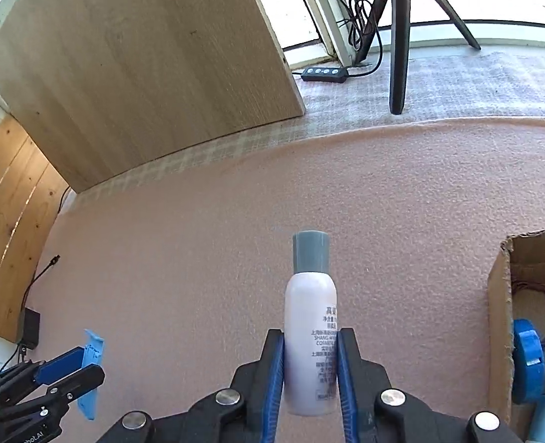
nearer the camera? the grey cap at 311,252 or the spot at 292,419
Pretty sure it's the grey cap at 311,252.

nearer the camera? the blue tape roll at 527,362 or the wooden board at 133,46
Pretty sure it's the blue tape roll.

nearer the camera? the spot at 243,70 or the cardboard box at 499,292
Pretty sure it's the cardboard box at 499,292.

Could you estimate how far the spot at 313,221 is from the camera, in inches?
About 10.6 inches.

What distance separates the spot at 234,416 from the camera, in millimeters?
Approximately 70 millimeters.

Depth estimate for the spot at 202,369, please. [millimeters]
Estimated at 242 millimeters.

